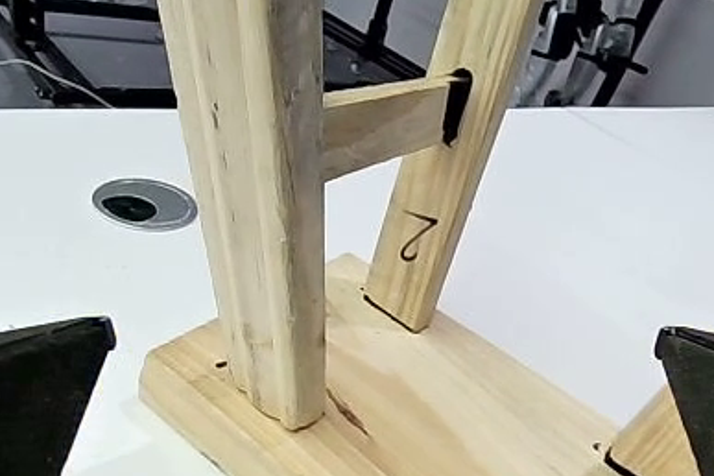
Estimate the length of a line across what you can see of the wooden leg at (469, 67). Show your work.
Physical size: about 3.5 cm
Opposite edges: (432, 56), (513, 81)
Apparent size = sqrt((513 - 432)^2 + (81 - 56)^2) = 85 px
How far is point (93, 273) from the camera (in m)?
0.284
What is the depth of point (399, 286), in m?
0.282
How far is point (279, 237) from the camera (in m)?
0.151
